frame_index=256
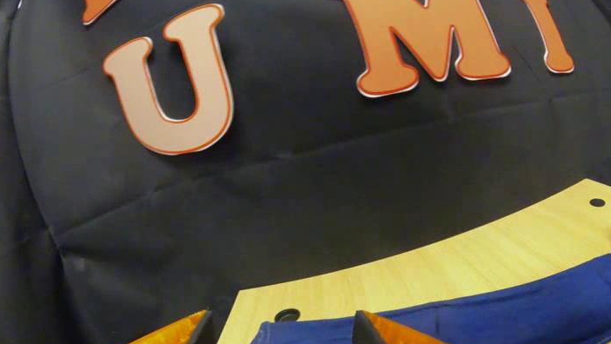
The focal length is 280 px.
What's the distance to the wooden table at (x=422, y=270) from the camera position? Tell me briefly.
Roughly 530 mm from the viewpoint.
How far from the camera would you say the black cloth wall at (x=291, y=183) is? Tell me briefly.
Somewhere near 544 mm.
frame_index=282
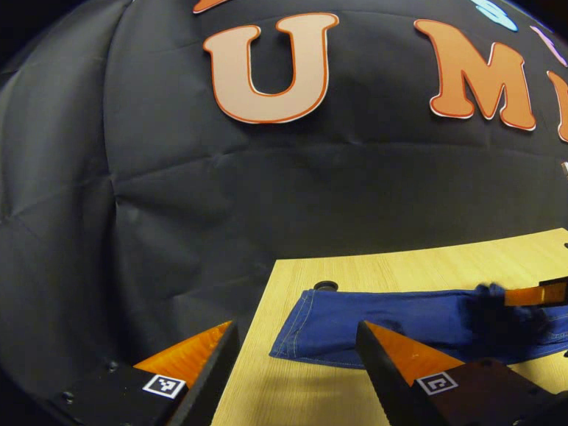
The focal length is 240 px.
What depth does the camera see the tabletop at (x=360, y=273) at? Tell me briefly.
Somewhere near 542 mm.
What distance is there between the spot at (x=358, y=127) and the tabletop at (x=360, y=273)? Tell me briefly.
Roughly 388 mm.
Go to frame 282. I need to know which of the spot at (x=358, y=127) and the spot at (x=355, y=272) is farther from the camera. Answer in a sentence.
I think the spot at (x=355, y=272).
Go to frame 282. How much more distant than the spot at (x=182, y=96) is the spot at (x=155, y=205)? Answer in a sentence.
My estimate is 91 mm.
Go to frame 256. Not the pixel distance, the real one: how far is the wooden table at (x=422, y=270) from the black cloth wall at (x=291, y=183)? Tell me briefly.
Estimated: 353 mm.
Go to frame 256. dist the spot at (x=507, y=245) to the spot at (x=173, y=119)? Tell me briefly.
About 779 mm.
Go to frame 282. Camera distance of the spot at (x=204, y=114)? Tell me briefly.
Roughly 490 mm.
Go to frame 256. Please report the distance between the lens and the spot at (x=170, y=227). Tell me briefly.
Roughly 574 mm.
